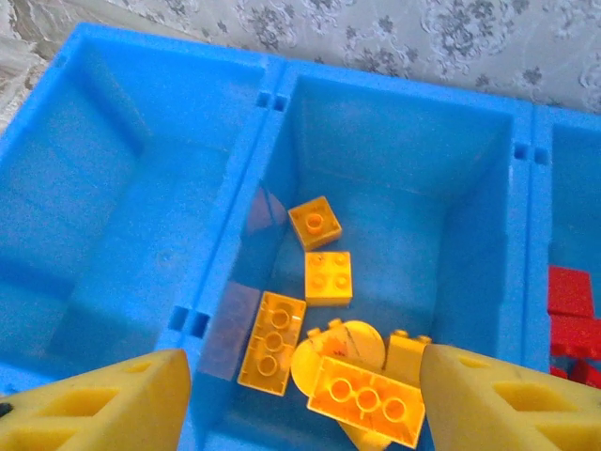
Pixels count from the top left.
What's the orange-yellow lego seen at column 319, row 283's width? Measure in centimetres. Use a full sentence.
A gripper closing on the orange-yellow lego seen at column 319, row 283 needs an opening of about 3.2 cm.
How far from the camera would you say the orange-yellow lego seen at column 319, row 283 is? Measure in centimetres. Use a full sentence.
The orange-yellow lego seen at column 319, row 283 has a depth from the camera of 25.0 cm.
